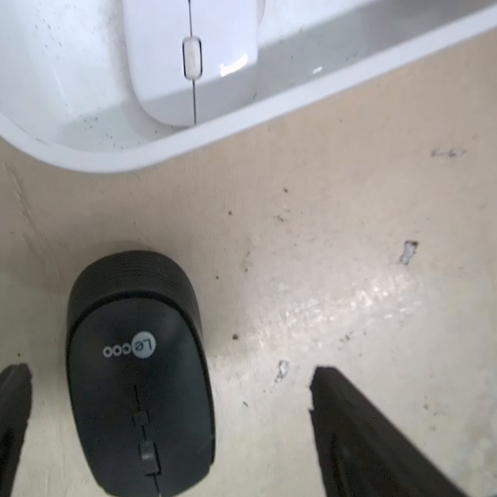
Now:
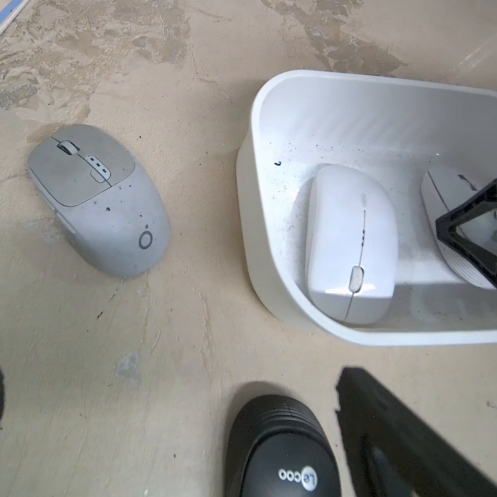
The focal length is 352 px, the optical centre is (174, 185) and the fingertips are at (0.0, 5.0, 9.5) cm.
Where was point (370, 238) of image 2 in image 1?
out of view
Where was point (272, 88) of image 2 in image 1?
out of view
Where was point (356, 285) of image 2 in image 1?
[195, 68]
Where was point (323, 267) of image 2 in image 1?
[148, 61]
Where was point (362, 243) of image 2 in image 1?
out of view
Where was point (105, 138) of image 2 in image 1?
out of view
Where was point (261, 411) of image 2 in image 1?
[85, 283]
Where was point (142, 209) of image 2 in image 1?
out of view
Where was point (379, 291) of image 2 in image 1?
[233, 62]
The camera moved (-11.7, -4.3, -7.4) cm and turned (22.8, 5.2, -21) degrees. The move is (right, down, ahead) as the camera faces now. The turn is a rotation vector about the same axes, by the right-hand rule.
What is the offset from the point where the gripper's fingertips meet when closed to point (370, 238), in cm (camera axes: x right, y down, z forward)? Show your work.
Match in image 1: out of view, so can't triangulate
Depth ≈ 23.0 cm
Right of the camera ≈ 12.9 cm
Down from the camera ≈ 3.2 cm
Offset = (right, down, depth) − fingertips = (12.9, 3.2, 23.0) − (0.0, 5.0, 9.5) = (12.9, -1.8, 13.5) cm
Between the fingers? no
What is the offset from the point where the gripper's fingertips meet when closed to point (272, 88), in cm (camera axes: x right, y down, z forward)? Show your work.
Match in image 1: out of view, so can't triangulate
Depth ≈ 22.5 cm
Right of the camera ≈ 6.3 cm
Down from the camera ≈ -5.9 cm
Offset = (right, down, depth) − fingertips = (6.3, -5.9, 22.5) − (0.0, 5.0, 9.5) = (6.3, -10.9, 13.0) cm
Between the fingers? no
